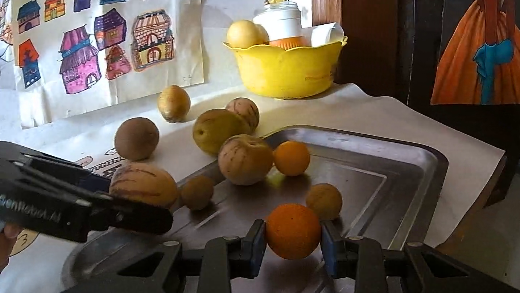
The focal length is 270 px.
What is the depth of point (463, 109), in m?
0.74
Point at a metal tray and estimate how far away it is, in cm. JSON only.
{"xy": [390, 182], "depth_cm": 22.3}
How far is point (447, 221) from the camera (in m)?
0.19
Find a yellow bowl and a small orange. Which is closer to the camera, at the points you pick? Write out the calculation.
Yellow bowl: at (271, 71), depth ≈ 39.7 cm
Small orange: at (293, 226), depth ≈ 12.6 cm
Compare the depths: 12.6 < 39.7
Closer: small orange
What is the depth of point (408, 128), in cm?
34.6
